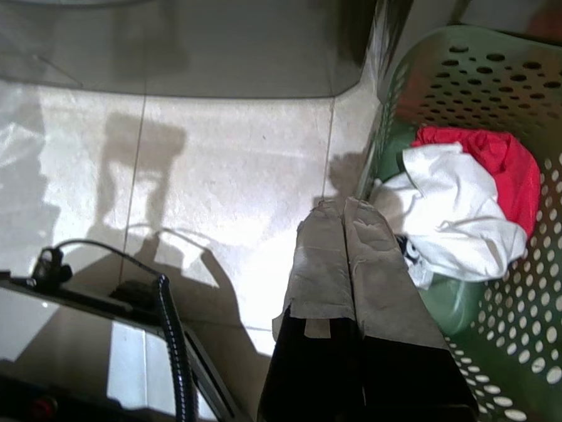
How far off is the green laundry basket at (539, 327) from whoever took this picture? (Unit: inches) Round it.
21

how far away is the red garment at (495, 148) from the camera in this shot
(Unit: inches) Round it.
23

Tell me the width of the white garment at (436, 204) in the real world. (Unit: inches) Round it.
6

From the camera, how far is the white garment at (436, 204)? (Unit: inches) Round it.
23

